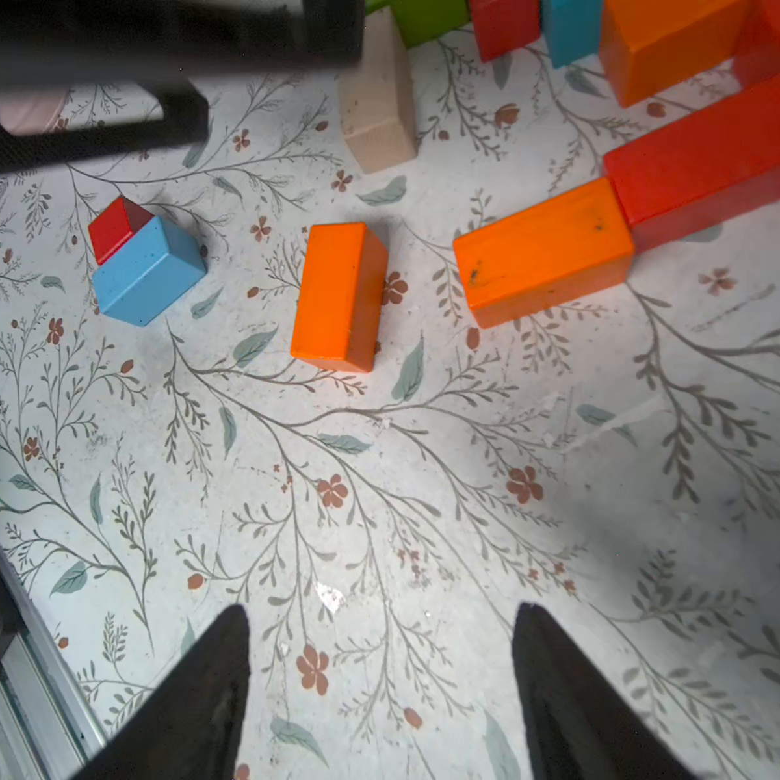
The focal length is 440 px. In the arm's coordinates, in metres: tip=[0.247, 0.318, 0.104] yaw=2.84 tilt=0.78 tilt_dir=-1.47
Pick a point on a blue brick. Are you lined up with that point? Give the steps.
Blue brick: at (148, 270)
Spot straight below the gripper: (473, 569)
Error right in the picture ≈ -0.166 m
Error up in the picture ≈ 0.139 m
Picture right, in the arm's axes = (cos(yaw), sin(yaw)) = (cos(2.84), sin(2.84)) = (-0.955, 0.297)
Picture up, in the arm's axes = (-sin(yaw), cos(yaw)) = (-0.297, -0.955)
Move = error right × picture right + error up × picture up = -0.166 × (-0.955, 0.297) + 0.139 × (-0.297, -0.955) = (0.117, -0.182) m
Target = tip + move = (0.247, 0.318) + (0.117, -0.182) = (0.364, 0.136) m
Distance to move = √(0.117² + (-0.182)²) = 0.216 m
Lined up (within 0.02 m)? 0.216 ≥ 0.02, so no
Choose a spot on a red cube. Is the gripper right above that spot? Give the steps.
Red cube: at (117, 226)
Spot straight below the gripper: (473, 569)
Error right in the picture ≈ -0.192 m
Error up in the picture ≈ 0.169 m
Picture right, in the arm's axes = (cos(yaw), sin(yaw)) = (cos(2.84), sin(2.84)) = (-0.955, 0.297)
Picture up, in the arm's axes = (-sin(yaw), cos(yaw)) = (-0.297, -0.955)
Move = error right × picture right + error up × picture up = -0.192 × (-0.955, 0.297) + 0.169 × (-0.297, -0.955) = (0.133, -0.218) m
Target = tip + move = (0.247, 0.318) + (0.133, -0.218) = (0.380, 0.100) m
Distance to move = √(0.133² + (-0.218)²) = 0.255 m
Lined up (within 0.02 m)? 0.255 ≥ 0.02, so no
